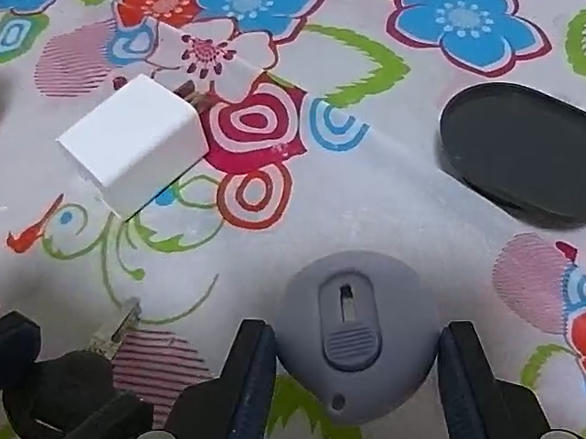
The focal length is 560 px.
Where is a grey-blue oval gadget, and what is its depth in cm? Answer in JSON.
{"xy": [357, 323], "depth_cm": 12.2}
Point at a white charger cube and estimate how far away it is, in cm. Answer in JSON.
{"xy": [139, 142], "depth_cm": 19.1}
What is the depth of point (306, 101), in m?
0.232
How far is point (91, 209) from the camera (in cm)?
20.2
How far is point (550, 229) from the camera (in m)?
0.193
